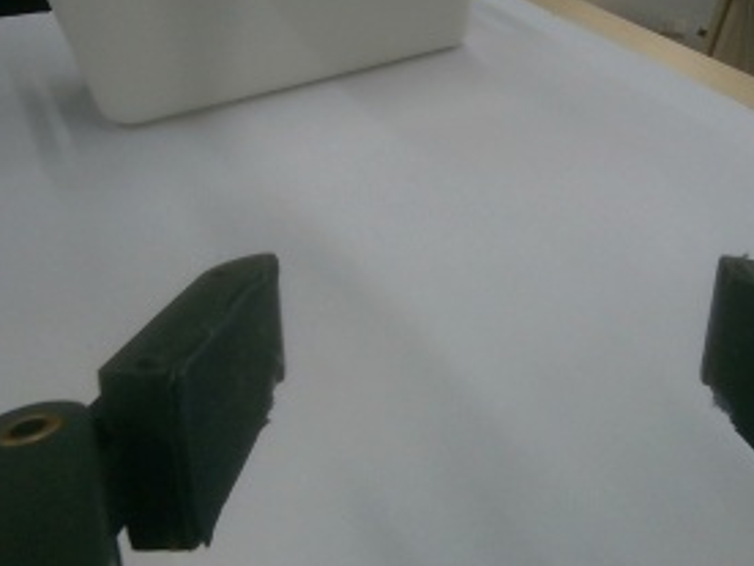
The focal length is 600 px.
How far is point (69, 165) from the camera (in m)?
0.32
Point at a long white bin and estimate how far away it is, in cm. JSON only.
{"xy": [208, 20], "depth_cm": 33.4}
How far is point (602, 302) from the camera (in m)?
0.27
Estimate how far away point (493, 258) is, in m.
0.28
